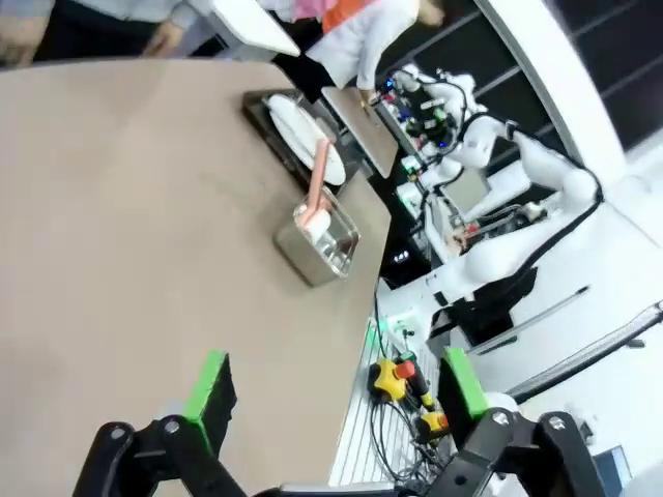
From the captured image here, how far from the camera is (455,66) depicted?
387.0 centimetres

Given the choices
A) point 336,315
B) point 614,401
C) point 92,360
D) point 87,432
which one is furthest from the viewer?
point 614,401

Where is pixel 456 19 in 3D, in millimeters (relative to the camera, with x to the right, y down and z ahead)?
(1463, -2731, 3589)

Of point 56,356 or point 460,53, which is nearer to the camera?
point 56,356

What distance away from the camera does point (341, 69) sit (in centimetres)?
204.0

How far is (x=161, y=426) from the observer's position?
0.093 meters

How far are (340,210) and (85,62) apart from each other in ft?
1.606

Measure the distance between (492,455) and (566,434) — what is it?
0.024 m

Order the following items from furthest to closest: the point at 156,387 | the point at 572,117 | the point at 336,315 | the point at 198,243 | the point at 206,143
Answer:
the point at 572,117
the point at 336,315
the point at 206,143
the point at 198,243
the point at 156,387

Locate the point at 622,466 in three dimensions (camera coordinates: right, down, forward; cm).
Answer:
(67.5, 48.9, 57.4)

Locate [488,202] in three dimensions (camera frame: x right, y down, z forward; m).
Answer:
(1.863, -0.619, 4.132)

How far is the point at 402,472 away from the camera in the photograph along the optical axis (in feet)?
2.459

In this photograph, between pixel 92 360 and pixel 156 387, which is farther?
pixel 156 387

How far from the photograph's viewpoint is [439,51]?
3.833m

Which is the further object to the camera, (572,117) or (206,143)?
(572,117)

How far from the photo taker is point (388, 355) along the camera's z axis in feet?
3.315

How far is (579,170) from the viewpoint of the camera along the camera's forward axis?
0.823 meters

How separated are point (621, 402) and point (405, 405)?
2110 mm

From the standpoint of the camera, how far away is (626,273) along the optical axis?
2629 mm

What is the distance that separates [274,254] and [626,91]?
4943mm

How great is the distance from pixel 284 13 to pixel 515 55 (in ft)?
10.437

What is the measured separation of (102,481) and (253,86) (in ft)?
2.847

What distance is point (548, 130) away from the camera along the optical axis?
12.728ft
